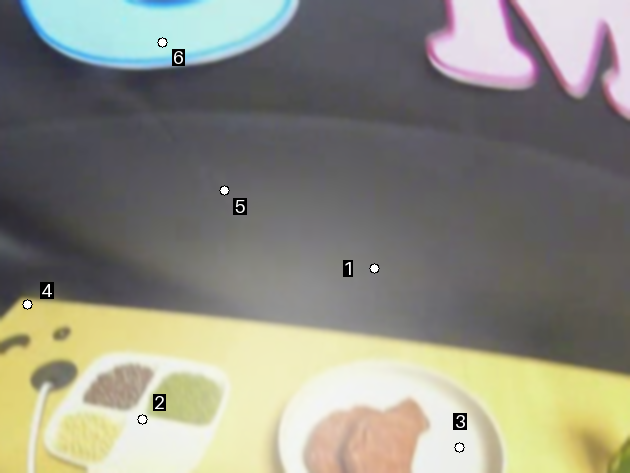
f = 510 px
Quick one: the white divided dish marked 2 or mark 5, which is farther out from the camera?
Mark 5
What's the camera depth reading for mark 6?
49.4 cm
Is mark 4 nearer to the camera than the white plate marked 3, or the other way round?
The white plate marked 3
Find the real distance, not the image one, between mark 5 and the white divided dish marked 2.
30.1 cm
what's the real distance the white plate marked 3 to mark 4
60.1 cm
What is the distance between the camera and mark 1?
60.1 cm
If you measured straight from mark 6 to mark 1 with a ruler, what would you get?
36.0 cm
